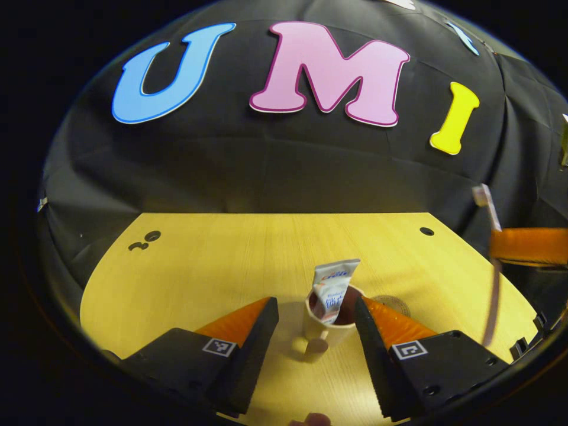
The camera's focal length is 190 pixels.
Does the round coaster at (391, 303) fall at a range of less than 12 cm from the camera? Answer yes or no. no
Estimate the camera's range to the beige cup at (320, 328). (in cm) 16.9 cm
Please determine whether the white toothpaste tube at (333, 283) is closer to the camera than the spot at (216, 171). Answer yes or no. yes
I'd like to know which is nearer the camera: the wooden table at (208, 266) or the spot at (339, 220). the wooden table at (208, 266)
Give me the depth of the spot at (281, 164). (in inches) 17.7 in
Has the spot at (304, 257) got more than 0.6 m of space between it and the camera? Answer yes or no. no
